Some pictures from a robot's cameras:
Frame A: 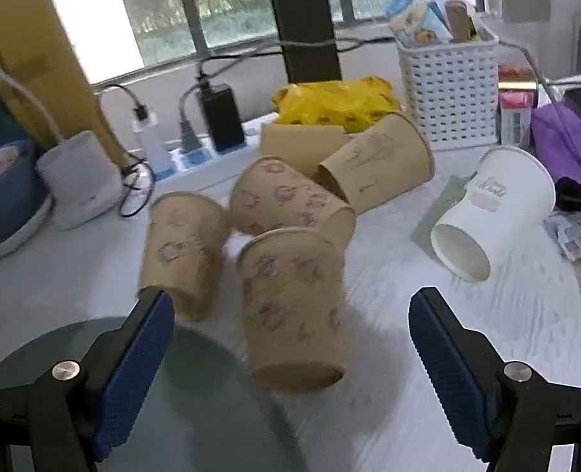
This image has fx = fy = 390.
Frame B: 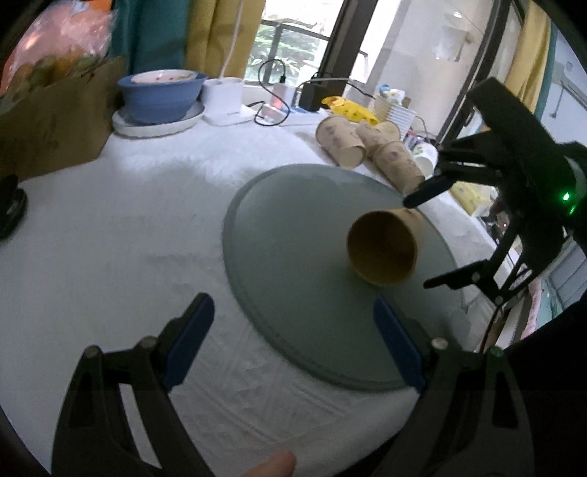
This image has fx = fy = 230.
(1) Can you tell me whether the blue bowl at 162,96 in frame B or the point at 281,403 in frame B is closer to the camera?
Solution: the point at 281,403 in frame B
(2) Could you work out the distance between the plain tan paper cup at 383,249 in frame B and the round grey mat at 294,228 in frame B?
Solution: 9.8 cm
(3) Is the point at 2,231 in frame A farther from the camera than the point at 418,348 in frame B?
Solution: yes
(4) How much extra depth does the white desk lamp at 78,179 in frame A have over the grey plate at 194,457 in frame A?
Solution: 21.7 cm
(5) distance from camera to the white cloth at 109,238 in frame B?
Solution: 16.1 cm
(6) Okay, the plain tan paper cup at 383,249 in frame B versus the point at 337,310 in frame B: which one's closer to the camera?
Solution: the point at 337,310 in frame B
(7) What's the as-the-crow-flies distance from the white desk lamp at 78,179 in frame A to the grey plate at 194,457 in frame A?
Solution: 36.1 cm
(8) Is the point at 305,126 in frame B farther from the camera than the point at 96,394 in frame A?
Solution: yes
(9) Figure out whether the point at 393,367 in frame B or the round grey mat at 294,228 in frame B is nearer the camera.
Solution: the point at 393,367 in frame B
